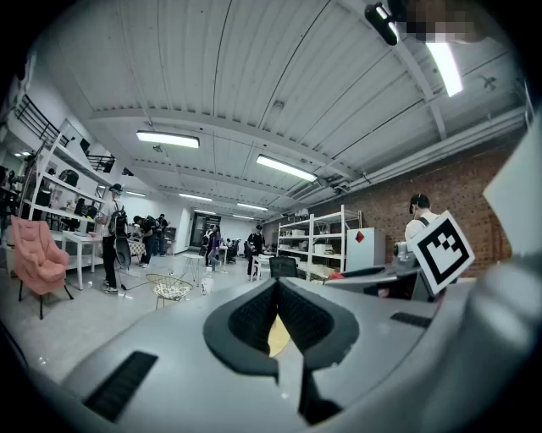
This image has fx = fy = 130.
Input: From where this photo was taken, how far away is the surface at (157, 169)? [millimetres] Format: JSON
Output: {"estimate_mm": 2839}
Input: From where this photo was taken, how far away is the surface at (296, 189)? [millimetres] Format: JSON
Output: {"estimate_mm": 3912}
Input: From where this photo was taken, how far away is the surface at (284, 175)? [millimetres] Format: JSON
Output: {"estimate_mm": 3262}
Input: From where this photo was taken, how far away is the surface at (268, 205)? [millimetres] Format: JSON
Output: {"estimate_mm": 5301}
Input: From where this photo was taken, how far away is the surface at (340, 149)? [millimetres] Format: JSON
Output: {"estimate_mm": 2061}
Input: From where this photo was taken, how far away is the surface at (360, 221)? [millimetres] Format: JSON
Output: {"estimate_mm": 2497}
